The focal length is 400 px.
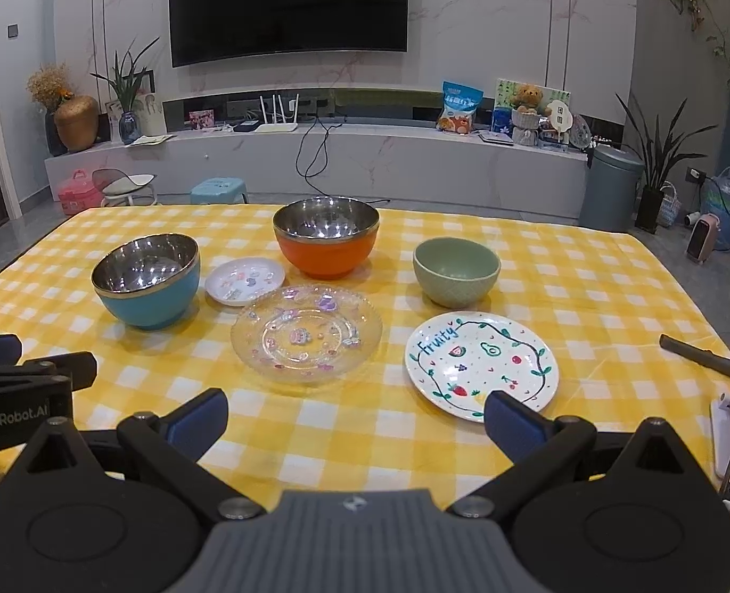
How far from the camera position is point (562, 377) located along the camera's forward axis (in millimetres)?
354

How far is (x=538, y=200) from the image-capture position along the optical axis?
1696mm

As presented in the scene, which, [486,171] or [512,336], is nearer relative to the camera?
[512,336]

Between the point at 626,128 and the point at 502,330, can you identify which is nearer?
the point at 502,330

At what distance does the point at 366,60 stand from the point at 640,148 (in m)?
1.464

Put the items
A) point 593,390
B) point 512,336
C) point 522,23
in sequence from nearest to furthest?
1. point 593,390
2. point 512,336
3. point 522,23

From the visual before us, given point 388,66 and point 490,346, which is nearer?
point 490,346

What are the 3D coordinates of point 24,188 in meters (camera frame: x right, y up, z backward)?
(-2.277, 0.737, -1.877)

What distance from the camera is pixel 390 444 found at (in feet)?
0.980

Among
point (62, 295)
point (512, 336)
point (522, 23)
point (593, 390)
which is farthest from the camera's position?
point (522, 23)

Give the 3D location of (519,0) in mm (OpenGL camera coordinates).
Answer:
(731, 1383, -1385)

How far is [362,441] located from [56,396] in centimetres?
23.0

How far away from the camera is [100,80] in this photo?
1.770 meters

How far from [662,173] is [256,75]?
2122 millimetres

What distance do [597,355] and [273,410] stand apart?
0.335m

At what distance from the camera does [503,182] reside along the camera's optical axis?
168.3 centimetres

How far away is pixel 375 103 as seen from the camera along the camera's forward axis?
70.84 inches

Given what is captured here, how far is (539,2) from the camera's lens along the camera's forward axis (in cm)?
136.8

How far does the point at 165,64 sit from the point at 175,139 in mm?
502

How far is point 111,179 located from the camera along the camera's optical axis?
1455 mm

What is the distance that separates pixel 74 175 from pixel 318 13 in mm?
1530

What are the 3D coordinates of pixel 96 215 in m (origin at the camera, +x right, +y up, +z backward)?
(-0.571, 0.175, -0.699)

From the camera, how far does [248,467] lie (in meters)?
0.277
